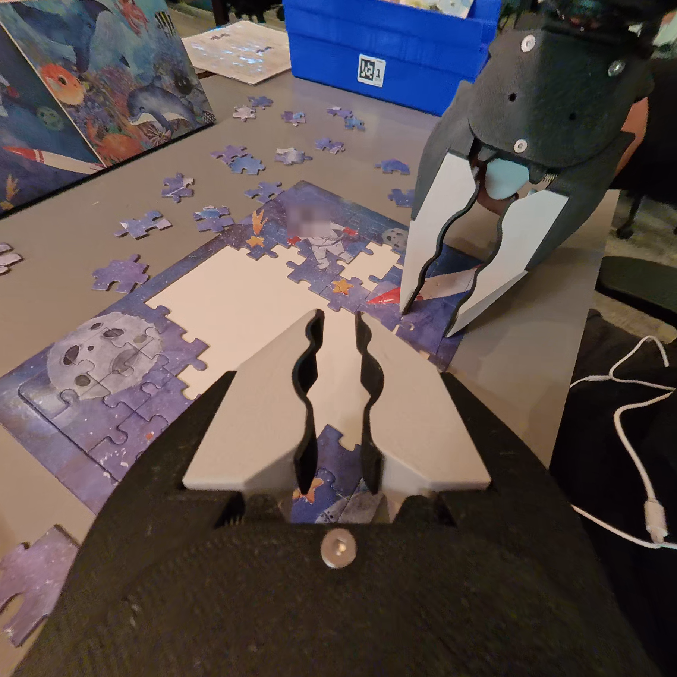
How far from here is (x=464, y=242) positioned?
11.26 inches

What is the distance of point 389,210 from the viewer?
1.004ft

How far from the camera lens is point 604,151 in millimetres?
146

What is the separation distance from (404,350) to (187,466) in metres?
0.07

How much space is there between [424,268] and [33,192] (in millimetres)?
330

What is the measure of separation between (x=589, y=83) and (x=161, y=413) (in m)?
0.27

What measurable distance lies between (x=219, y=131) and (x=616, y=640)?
1.568ft

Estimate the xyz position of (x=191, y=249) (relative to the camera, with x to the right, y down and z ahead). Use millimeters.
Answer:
(-121, -73, 250)

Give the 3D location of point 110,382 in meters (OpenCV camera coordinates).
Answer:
(-0.134, 0.026, 0.179)

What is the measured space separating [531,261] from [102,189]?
0.36 m

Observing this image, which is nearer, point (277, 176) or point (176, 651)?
point (176, 651)

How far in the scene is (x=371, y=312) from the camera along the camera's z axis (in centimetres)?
22.7

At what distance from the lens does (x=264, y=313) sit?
219 mm

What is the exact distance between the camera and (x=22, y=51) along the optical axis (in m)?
0.24

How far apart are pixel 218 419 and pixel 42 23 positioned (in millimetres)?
381

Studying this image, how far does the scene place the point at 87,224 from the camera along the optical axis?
0.26 m

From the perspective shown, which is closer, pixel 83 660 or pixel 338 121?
pixel 83 660

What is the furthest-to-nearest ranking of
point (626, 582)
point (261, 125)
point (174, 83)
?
1. point (261, 125)
2. point (174, 83)
3. point (626, 582)

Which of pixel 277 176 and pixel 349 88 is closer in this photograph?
pixel 277 176

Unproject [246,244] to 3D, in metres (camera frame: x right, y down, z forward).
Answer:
(-0.078, -0.079, 0.258)

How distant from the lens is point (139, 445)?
0.528ft

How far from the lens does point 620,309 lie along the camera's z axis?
1.29 m

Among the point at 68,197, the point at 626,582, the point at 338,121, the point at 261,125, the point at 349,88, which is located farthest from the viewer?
the point at 349,88
